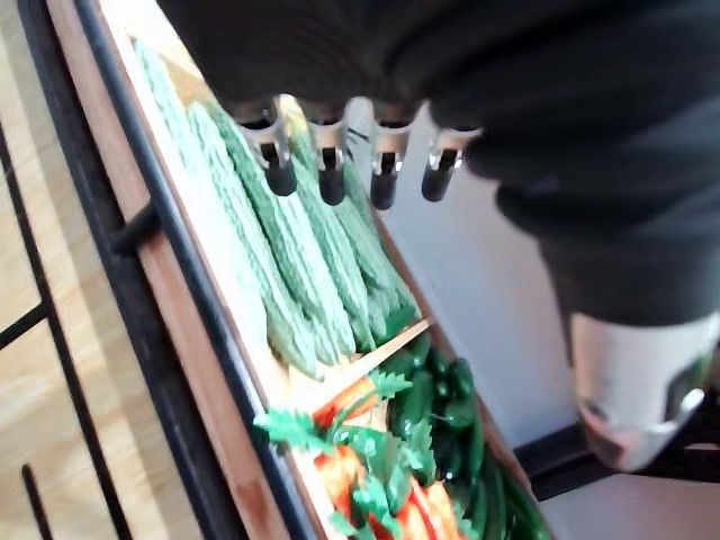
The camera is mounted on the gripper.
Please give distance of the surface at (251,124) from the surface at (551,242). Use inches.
4 in
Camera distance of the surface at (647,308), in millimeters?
67 mm
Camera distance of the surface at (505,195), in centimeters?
7 cm
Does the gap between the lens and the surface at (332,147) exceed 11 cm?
yes
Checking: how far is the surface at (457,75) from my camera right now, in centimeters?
5 cm
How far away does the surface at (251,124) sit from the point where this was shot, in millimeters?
106 mm
